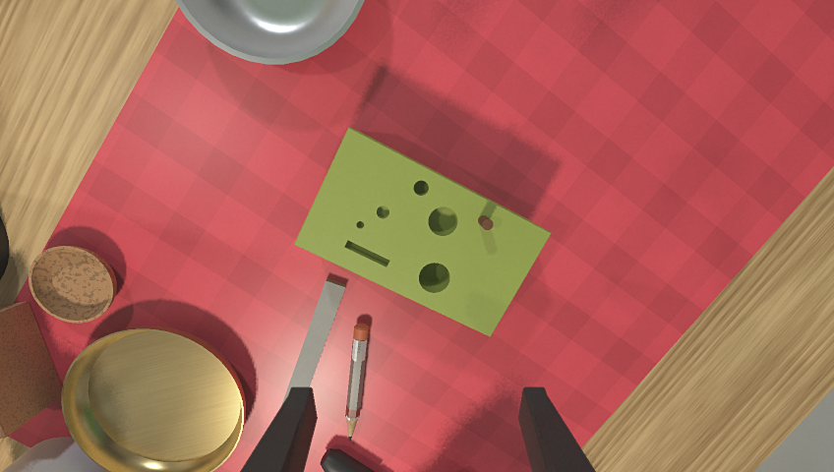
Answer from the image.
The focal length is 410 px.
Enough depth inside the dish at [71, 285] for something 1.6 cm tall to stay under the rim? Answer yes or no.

No

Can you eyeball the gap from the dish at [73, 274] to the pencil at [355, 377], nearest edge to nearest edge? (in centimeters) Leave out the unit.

15.6

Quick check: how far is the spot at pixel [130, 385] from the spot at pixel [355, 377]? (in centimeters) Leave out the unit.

15.8

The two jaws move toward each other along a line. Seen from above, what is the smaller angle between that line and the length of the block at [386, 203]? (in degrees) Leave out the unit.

27

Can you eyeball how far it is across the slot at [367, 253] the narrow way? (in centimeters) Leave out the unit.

0.5

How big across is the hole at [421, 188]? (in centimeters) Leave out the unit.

0.8

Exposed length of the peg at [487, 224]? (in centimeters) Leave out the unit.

1.3

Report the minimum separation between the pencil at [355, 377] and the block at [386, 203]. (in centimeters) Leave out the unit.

4.4

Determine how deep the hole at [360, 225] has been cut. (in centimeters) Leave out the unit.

0.4

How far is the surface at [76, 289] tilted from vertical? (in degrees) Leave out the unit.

90

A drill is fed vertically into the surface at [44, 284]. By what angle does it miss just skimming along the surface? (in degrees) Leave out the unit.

29

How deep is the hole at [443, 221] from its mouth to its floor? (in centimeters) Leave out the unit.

1.2

